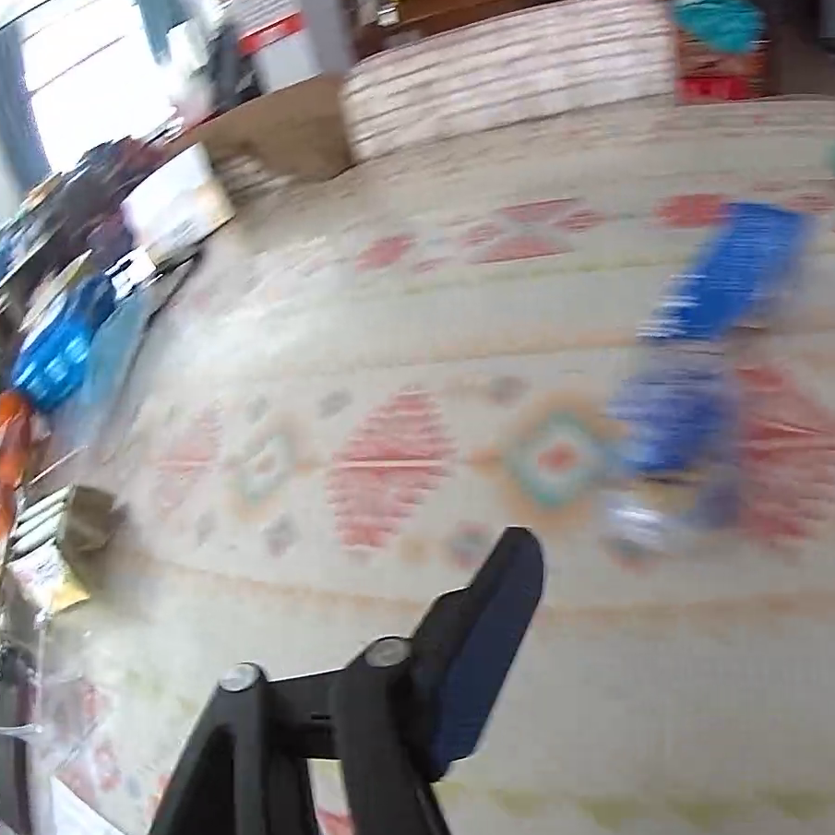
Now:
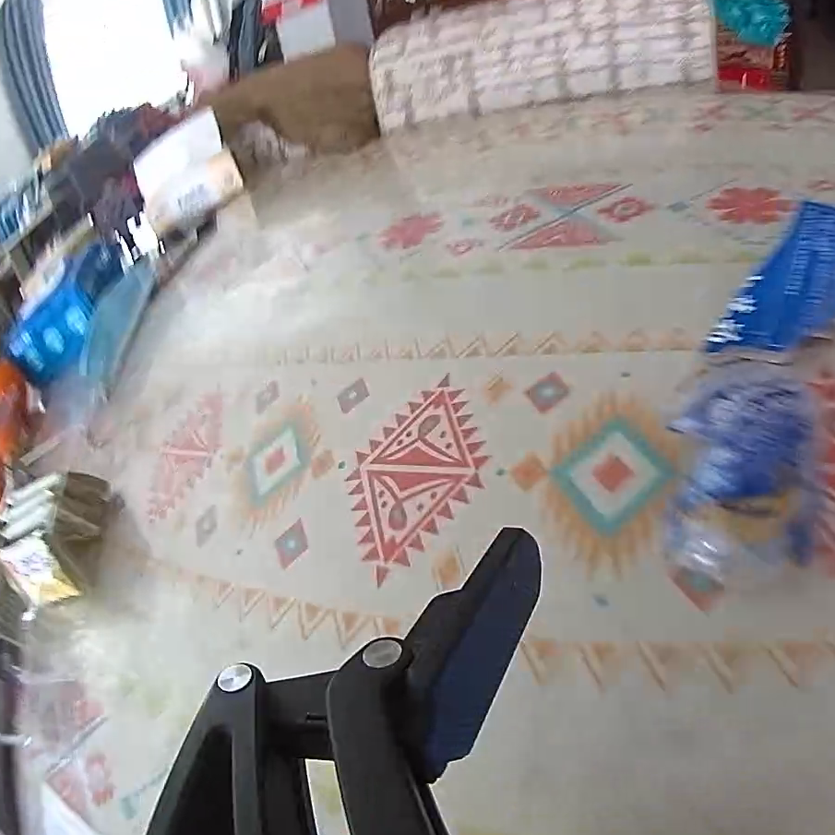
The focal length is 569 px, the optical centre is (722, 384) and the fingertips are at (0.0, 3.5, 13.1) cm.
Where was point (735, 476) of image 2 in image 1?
[657, 451]
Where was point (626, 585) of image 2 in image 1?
[569, 555]
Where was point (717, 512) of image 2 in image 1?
[649, 487]
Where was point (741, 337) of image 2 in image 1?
[682, 331]
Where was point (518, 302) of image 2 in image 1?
[482, 311]
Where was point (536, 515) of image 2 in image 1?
[494, 498]
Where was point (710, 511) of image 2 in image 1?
[644, 486]
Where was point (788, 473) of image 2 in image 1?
[715, 450]
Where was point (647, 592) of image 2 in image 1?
[587, 561]
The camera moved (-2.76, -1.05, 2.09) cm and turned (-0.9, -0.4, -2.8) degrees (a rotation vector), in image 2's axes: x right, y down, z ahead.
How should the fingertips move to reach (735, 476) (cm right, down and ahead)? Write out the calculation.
In image 1: (657, 451)
Lens distortion: small
Corrected for the turn = (657, 451) rotated by (0.9, 0.4, 2.8) degrees = (658, 439)
Disparity in x = 658 - 735 = -77 px
Pixels from centre = 658 - 722 = -64 px
Depth = (focal length × move right - pixels from centre × move ahead) / disparity = (569 × (-2.76) - (-64) × 2.09) / (-77) = (-1570.44 - (-133.76)) / (-77) = -1436.68 / (-77) = 18.7 cm
Right of the camera = (x - centre x) × depth / focal length = (735 - 722) × 18.7 / 569 = 0.4 cm
Down from the camera = (y - centre y) × depth / focal length = (476 - 384) × 18.7 / 569 = 3.0 cm
From the fingertips = (right, down, depth) - fingertips = (0.4, 3.0, 18.7) - (0.0, 3.5, 13.1) = (0.4, -0.5, 5.6) cm
Between the fingers? no
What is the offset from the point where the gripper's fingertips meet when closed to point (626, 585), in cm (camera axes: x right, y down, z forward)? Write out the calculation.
In image 1: (569, 555)
Lens distortion: too large to triangulate
Depth ≈ 19.2 cm
Right of the camera ≈ -3.4 cm
Down from the camera ≈ 7.2 cm
From the fingertips = (right, down, depth) - fingertips = (-3.4, 7.2, 19.2) - (0.0, 3.5, 13.1) = (-3.4, 3.7, 6.1) cm
Between the fingers? no
